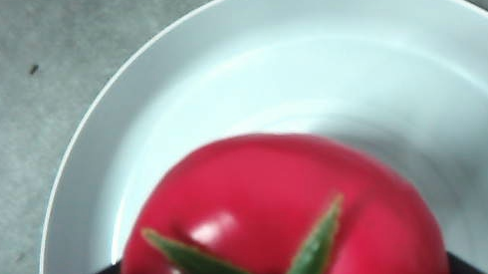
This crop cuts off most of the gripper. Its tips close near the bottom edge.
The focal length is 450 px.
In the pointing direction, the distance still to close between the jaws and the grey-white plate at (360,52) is 5.3 cm.
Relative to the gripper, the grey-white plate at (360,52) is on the right.
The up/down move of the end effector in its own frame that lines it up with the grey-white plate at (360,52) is 5.1 cm up.
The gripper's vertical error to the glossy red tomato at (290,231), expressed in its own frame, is 2.4 cm up.
